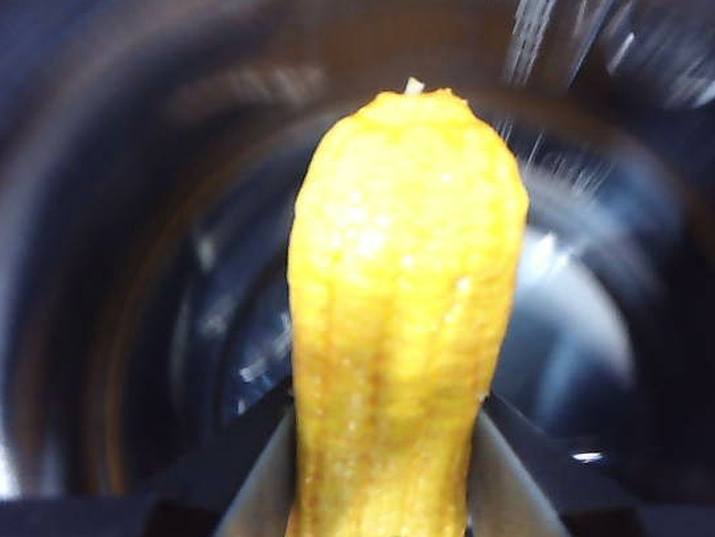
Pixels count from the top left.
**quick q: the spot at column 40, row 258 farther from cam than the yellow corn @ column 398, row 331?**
Yes

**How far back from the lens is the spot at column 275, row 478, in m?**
Maybe 0.087m.

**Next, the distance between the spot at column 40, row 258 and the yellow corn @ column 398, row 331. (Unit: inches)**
Estimated: 4.7in.

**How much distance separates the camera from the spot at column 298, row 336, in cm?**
10.1cm, roughly.

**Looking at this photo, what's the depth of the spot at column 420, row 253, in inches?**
3.5in from the camera.

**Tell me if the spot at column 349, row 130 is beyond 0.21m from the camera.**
No

